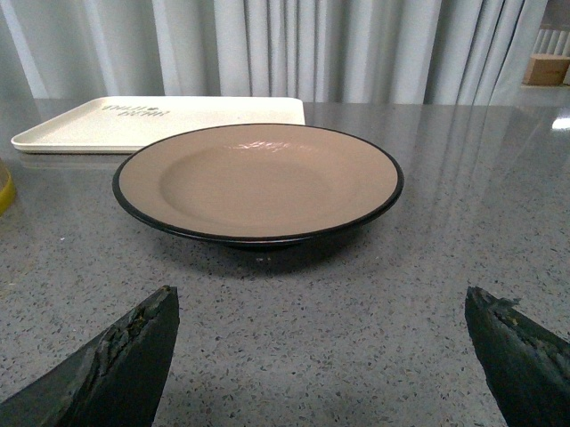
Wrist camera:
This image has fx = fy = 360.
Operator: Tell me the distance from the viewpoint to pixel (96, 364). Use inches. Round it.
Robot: 3 in
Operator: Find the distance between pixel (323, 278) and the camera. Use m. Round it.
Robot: 0.24 m
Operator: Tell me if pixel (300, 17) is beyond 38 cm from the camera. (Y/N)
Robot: Y
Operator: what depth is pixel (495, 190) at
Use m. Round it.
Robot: 0.36 m
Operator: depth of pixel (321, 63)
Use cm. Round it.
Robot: 65 cm
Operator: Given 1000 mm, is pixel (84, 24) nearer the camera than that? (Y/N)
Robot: Y
